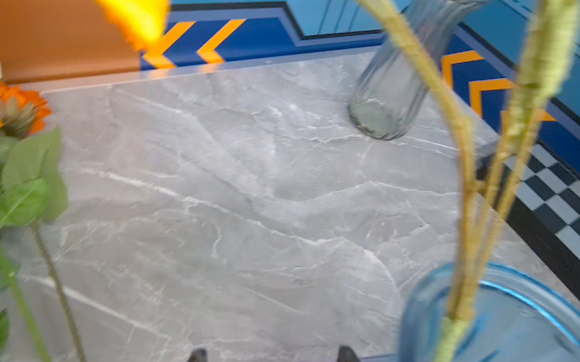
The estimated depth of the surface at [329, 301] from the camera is 0.372 meters.
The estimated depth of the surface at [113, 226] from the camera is 0.353 meters.
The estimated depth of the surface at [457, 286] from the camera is 0.148 meters.
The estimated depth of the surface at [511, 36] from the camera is 0.653 meters.
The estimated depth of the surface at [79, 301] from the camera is 0.307 meters.
